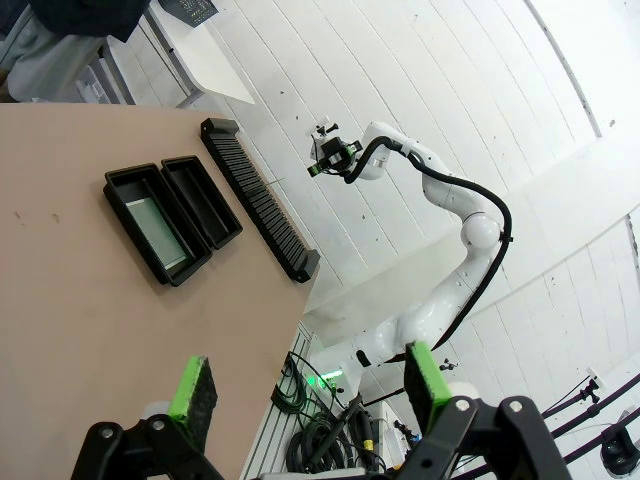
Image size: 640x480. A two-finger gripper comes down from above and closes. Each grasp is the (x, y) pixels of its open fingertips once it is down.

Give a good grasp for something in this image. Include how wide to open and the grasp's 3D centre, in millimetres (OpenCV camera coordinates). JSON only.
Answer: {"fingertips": [[182, 252], [204, 280]], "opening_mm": 59, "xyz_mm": [-200, 36, 557]}

